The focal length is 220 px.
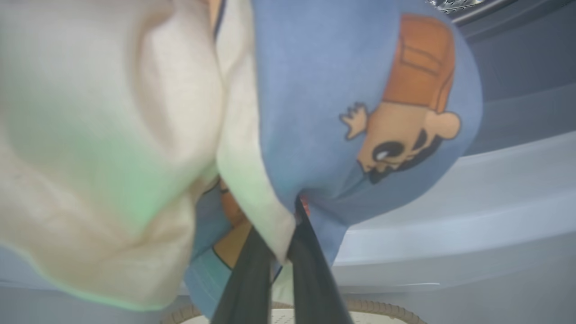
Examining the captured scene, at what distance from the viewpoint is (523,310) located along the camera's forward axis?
34.3 cm

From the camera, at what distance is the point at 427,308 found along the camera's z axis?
1.049 feet

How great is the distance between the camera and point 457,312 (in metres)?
0.326

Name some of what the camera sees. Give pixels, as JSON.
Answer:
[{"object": "clothes", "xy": [324, 113]}, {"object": "washing machine", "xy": [472, 211]}]
